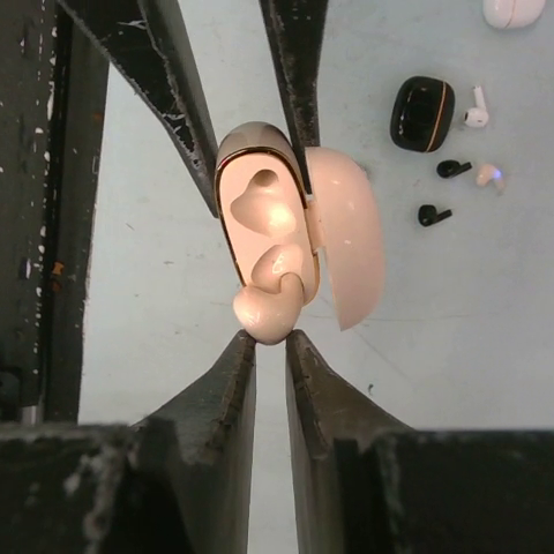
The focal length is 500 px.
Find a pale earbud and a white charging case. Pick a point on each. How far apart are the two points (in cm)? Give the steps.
Pale earbud: at (266, 311), depth ≈ 13.3 cm
White charging case: at (283, 224), depth ≈ 13.0 cm
Difference across the image ≈ 2.3 cm
Depth difference = 13.3 - 13.0 = 0.3 cm
Total distance = sqrt(difference across the image^2 + depth difference^2) = sqrt(2.3^2 + 0.3^2) = 2.3 cm
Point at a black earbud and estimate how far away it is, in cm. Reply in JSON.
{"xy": [428, 216], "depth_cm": 40.2}
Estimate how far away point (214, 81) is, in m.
0.350
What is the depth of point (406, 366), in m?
0.454
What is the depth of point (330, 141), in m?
0.378
